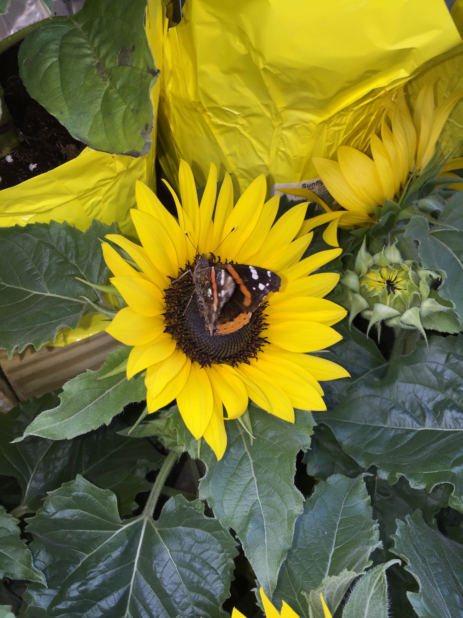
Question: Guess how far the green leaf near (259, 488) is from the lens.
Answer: Approximately 0.327 m.

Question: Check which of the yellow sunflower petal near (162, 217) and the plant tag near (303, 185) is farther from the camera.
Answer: The plant tag.

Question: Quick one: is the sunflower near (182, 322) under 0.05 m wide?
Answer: No.

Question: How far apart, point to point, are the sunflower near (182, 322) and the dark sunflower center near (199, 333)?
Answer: Approximately 0.009 m.

